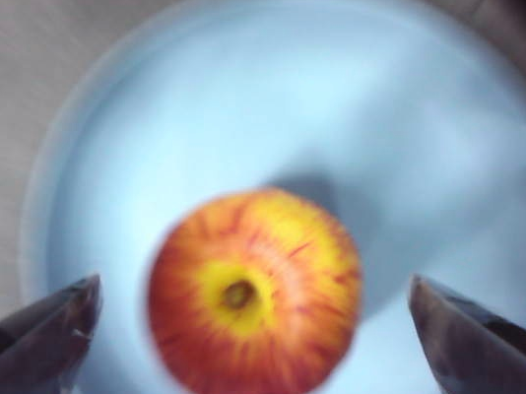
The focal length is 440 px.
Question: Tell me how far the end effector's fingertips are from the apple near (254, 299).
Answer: 1.1 cm

